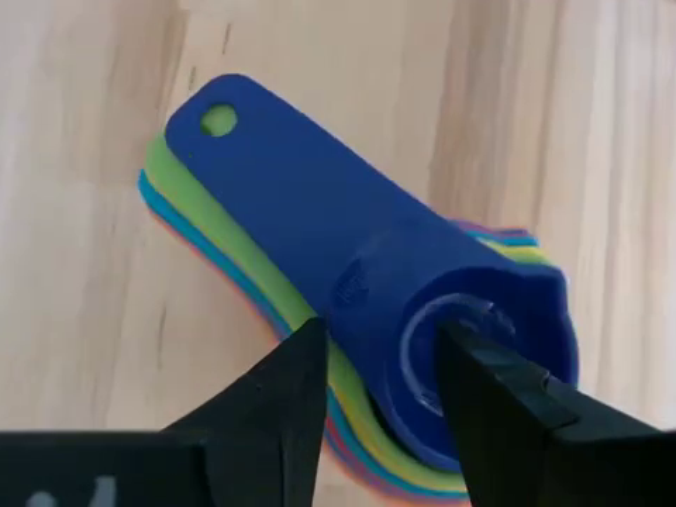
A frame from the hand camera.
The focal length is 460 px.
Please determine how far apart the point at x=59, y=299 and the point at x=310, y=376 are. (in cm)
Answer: Around 12.8 centimeters, point to point.
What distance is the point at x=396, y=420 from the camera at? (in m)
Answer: Its depth is about 0.090 meters.
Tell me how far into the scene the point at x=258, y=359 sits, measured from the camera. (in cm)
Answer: Roughly 17.4 centimeters.
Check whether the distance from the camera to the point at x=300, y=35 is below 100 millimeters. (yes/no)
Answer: no
